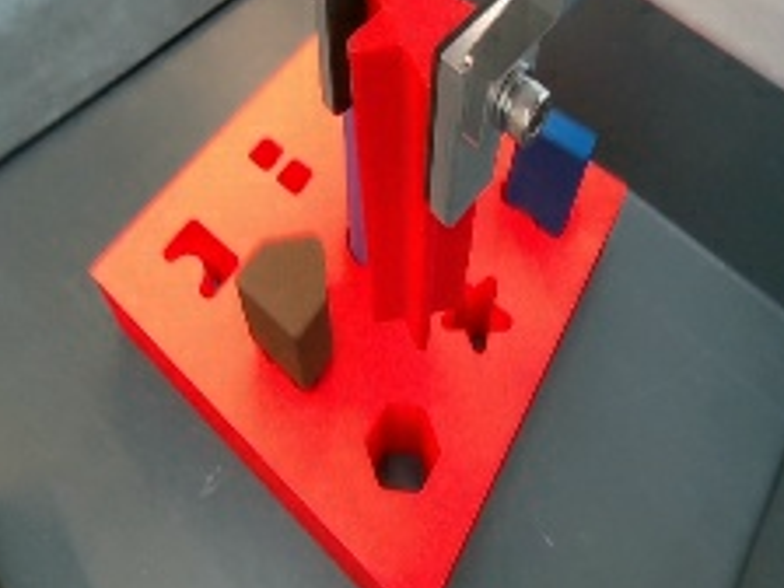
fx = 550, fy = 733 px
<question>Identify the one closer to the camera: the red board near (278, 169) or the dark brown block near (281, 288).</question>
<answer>the dark brown block</answer>
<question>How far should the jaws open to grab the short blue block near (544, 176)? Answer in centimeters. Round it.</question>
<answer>4cm</answer>
